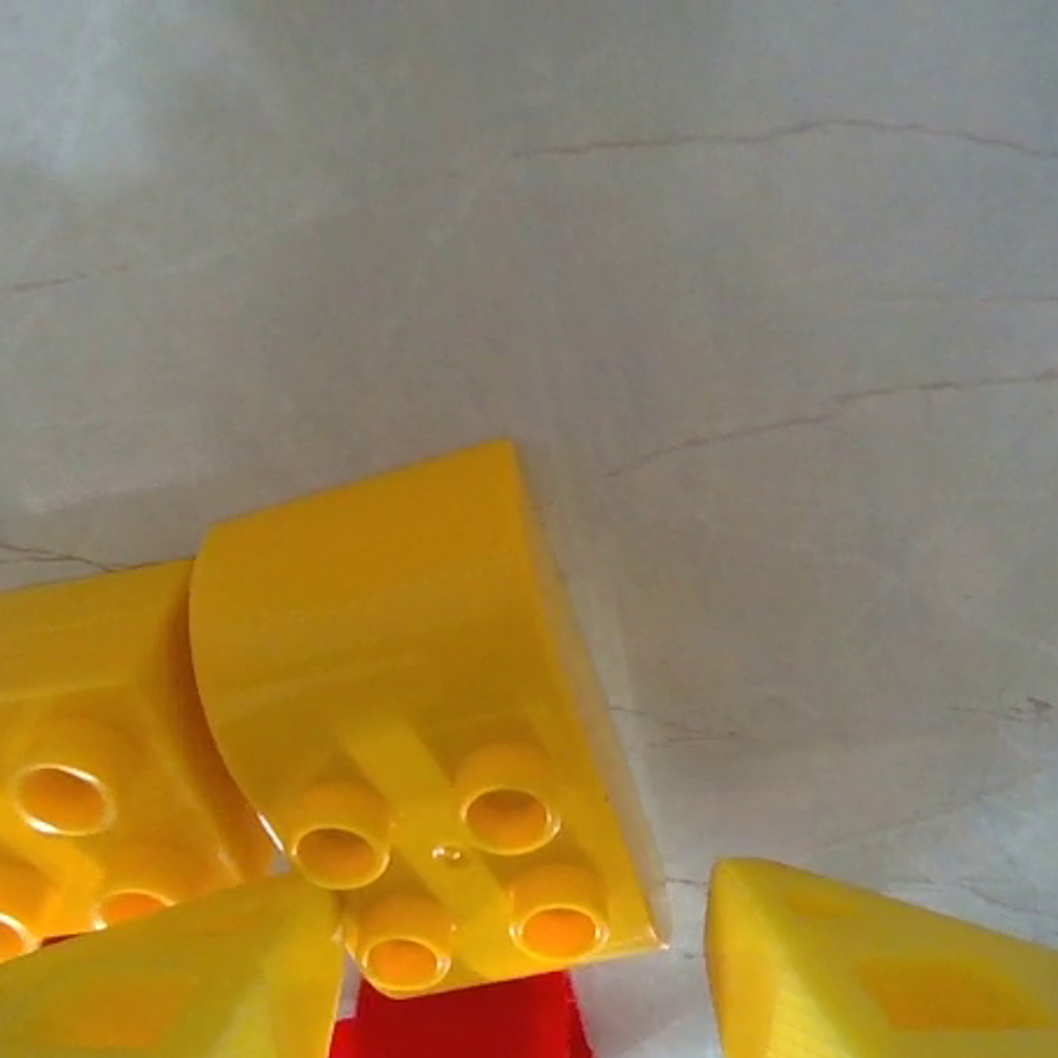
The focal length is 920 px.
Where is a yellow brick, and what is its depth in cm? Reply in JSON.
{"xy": [405, 706], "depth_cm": 7.7}
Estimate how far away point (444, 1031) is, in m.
0.12
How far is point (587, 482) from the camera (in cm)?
8.7
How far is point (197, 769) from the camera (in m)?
0.08
